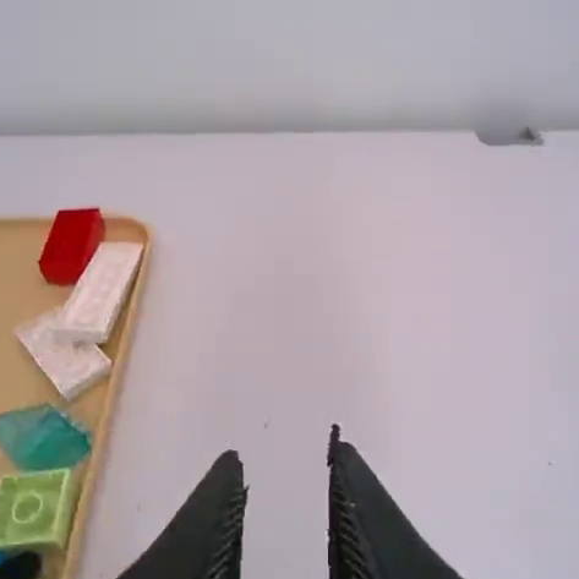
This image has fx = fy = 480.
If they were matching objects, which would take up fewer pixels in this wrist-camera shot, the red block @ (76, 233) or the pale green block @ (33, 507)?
the red block
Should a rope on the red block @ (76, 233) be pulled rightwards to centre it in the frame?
yes
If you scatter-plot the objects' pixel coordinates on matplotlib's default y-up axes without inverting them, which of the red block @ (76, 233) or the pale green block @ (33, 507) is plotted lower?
the red block
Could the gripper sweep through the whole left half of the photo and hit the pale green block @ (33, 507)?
yes
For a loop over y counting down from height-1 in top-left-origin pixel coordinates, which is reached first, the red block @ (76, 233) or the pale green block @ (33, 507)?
the pale green block
